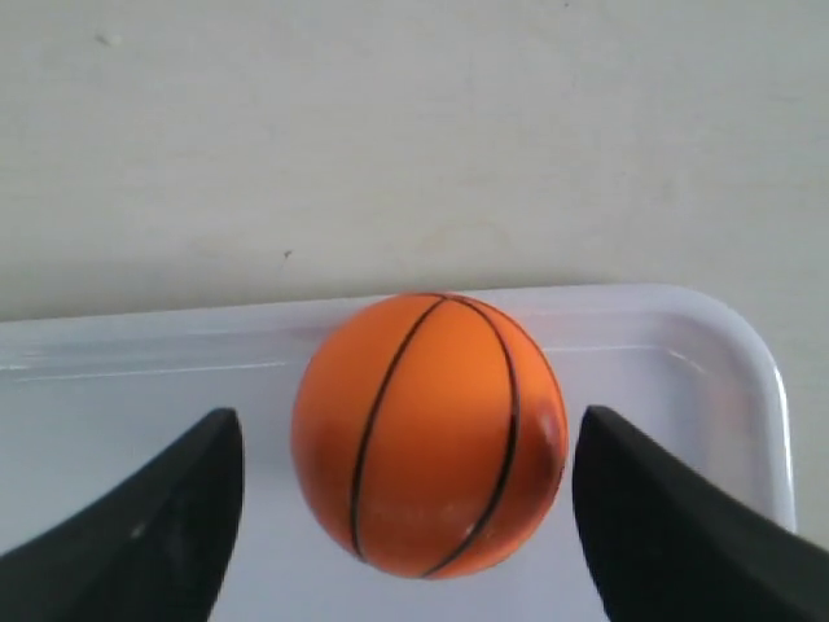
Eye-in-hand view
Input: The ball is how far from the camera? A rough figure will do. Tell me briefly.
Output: Close to 11 cm.
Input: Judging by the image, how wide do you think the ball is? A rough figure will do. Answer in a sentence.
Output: My estimate is 5 cm.
